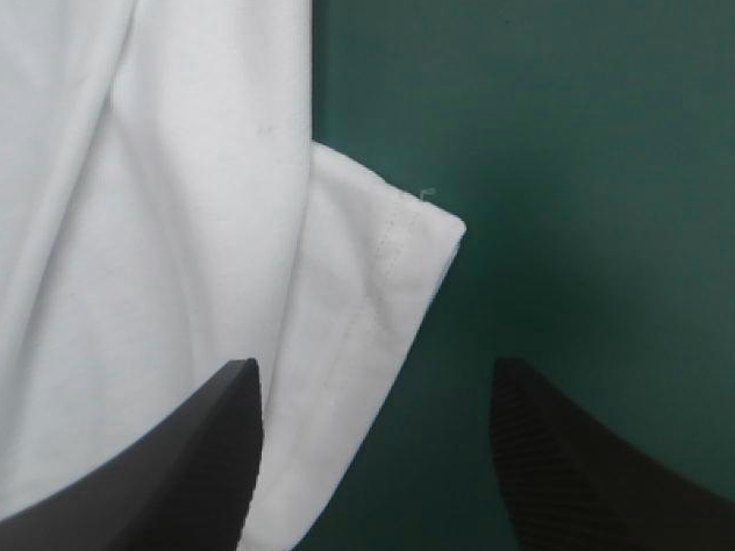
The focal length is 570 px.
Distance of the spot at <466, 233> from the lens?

About 17.9 centimetres

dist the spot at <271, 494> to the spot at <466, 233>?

About 10.9 centimetres

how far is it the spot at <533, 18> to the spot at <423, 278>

About 8.3 centimetres

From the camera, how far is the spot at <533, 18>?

About 16.7 centimetres

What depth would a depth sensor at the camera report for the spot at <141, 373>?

About 20.2 centimetres

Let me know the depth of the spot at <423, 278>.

About 17.7 centimetres

